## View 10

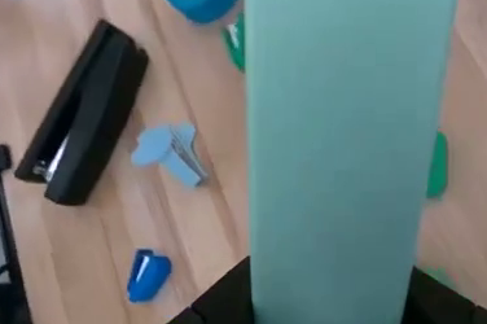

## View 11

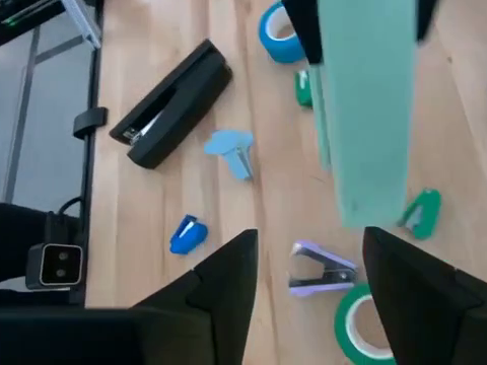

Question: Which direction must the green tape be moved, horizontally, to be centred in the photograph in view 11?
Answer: left

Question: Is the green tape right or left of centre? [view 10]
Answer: right

